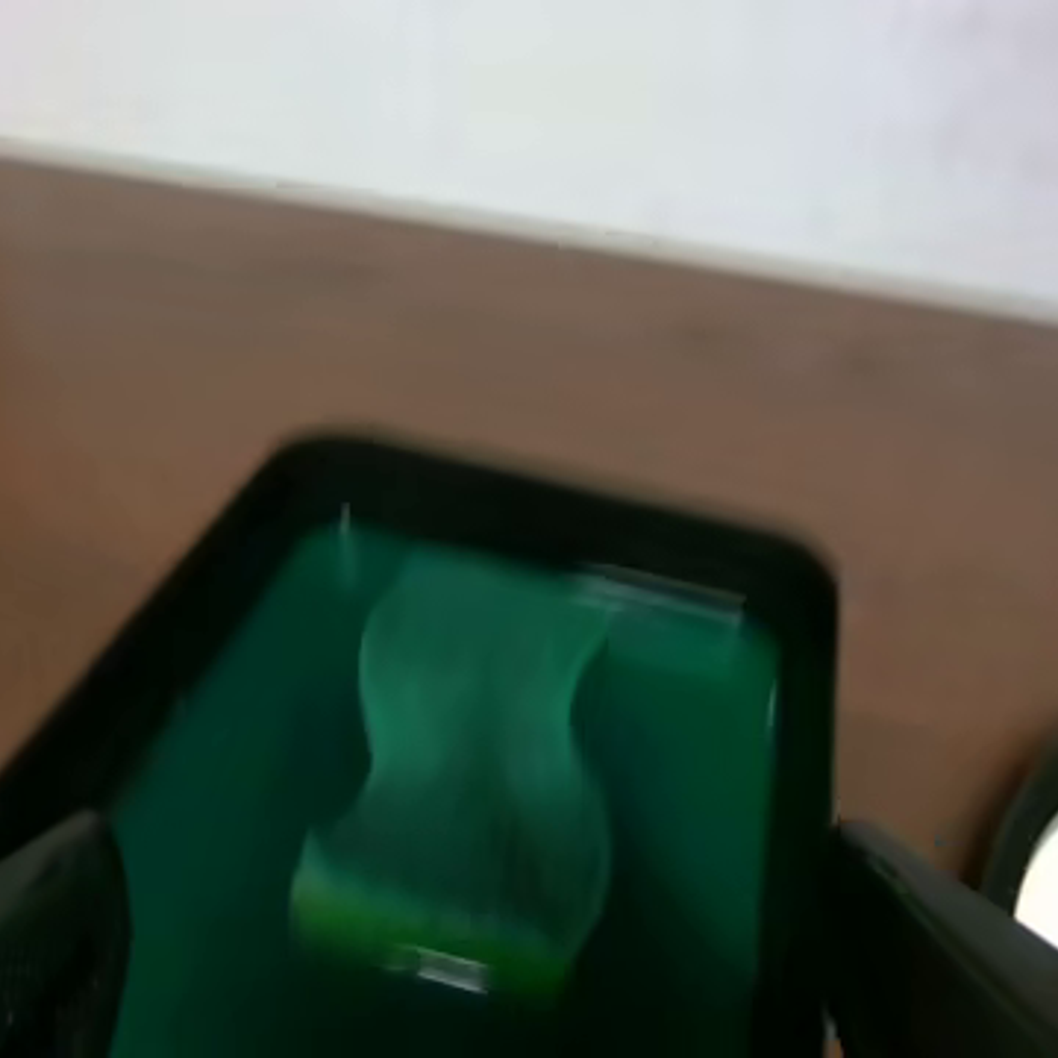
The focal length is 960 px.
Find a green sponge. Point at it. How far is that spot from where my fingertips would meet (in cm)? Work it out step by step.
Where the fingertips would meet: at (462, 868), depth: about 9.5 cm
Green sponge: at (454, 877), depth: about 21.9 cm
Ahead = object depth - fingertip depth = 21.9 - 9.5 = 12.4 cm
Right of the fingertips: about -0.3 cm
Down from the fingertips: about 4.6 cm
Total distance = sqrt(ahead^2 + right^2 + down^2) = sqrt(12.4^2 + (-0.3)^2 + 4.6^2) = 13.2 cm
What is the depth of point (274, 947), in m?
0.231
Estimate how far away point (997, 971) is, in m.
0.064
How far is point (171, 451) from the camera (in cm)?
39.5
